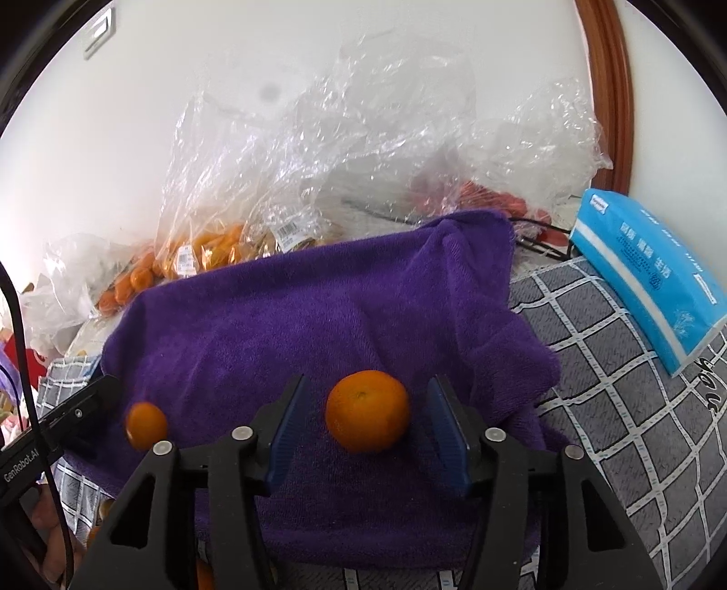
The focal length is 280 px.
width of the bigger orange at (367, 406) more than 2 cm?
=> yes
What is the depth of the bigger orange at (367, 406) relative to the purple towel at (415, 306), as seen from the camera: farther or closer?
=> closer
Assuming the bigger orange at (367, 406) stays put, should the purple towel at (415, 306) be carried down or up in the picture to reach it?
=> down
